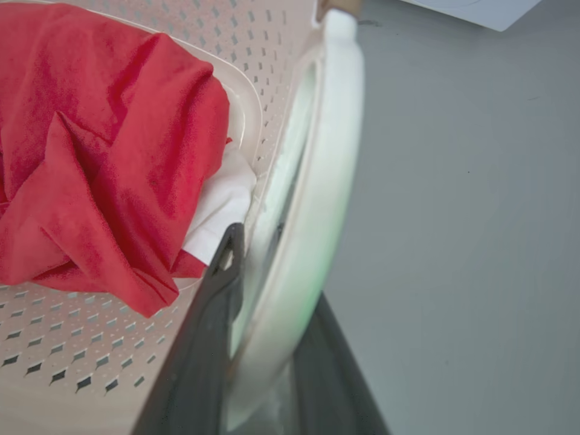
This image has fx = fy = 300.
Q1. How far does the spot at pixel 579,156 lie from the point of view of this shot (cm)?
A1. about 42.7 centimeters

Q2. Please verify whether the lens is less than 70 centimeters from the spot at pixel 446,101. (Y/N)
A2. Y

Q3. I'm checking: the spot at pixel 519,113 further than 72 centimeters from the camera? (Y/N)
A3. N

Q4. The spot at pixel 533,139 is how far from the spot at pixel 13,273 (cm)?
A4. about 57.9 centimeters

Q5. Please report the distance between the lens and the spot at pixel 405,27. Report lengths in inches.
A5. about 17.5 inches

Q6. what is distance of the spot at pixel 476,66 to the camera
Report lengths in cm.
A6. about 43.9 centimeters

